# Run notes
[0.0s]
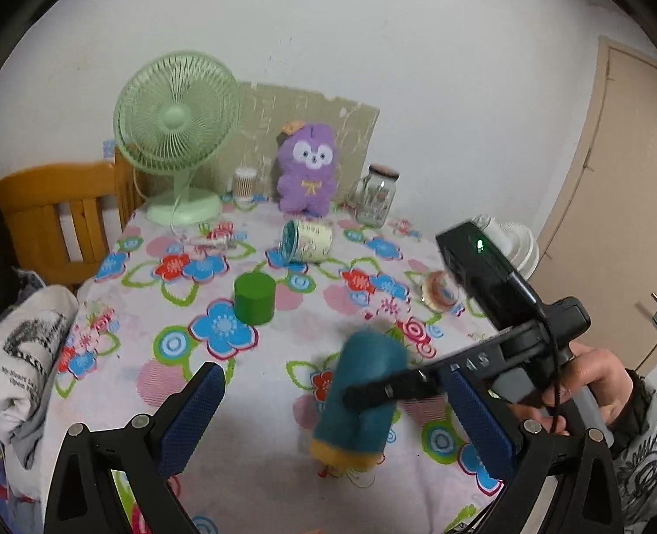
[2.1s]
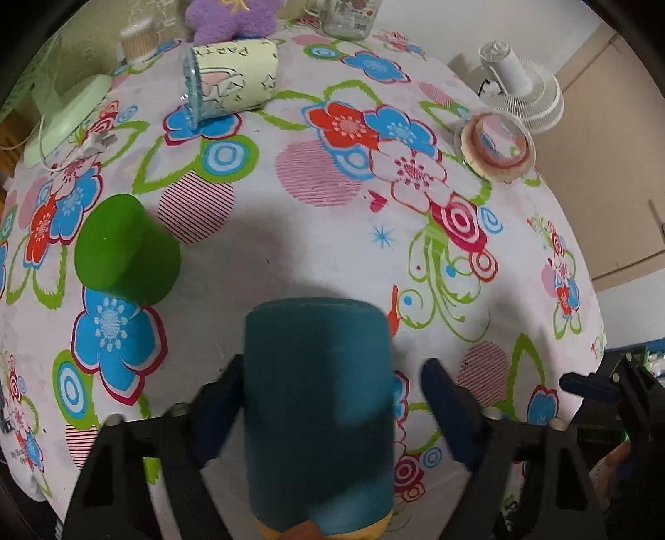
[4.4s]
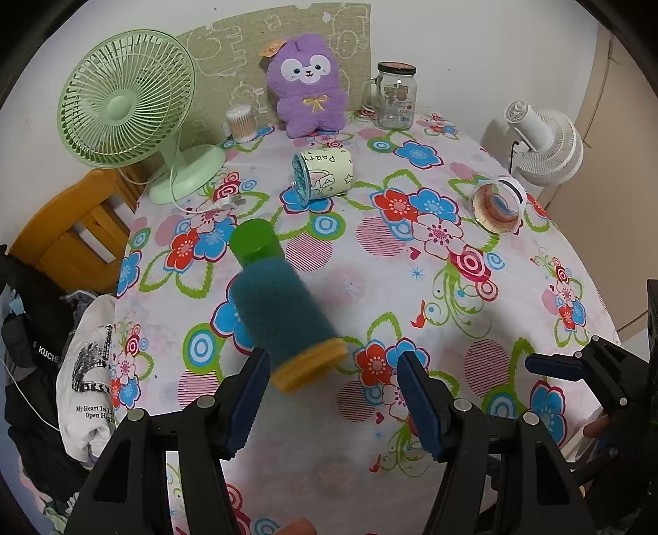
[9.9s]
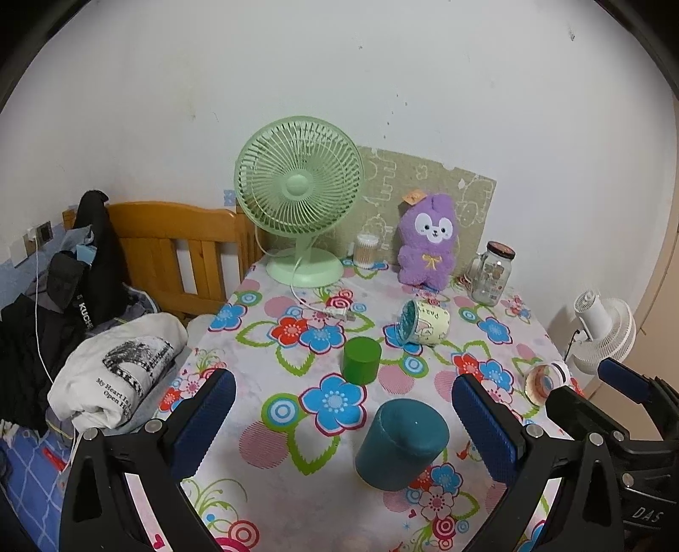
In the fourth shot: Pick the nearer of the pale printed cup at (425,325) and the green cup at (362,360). the green cup
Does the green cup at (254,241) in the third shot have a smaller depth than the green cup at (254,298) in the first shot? yes
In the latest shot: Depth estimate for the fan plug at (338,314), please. around 0.442m
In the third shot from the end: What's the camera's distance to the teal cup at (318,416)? around 0.078m
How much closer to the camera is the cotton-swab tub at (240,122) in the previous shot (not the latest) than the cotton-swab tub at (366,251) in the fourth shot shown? 0.209m
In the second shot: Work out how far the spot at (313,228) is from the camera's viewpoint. around 0.151m
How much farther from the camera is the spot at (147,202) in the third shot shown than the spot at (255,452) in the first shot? 0.192m
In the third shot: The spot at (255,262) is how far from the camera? around 0.221m
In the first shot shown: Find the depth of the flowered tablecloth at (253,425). around 0.209m
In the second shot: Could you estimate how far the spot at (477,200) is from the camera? around 0.189m
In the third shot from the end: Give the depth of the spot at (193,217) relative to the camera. around 0.138m
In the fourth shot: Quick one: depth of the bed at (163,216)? around 0.584m
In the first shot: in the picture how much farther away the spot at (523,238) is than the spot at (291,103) around 0.193m
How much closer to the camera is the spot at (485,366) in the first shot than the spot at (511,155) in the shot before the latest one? 0.416m
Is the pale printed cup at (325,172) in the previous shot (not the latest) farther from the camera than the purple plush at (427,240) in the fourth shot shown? no
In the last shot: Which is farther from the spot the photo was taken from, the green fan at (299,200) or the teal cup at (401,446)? the green fan
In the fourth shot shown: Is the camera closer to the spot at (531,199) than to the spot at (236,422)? no
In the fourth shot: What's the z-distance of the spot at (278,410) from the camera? around 0.287m
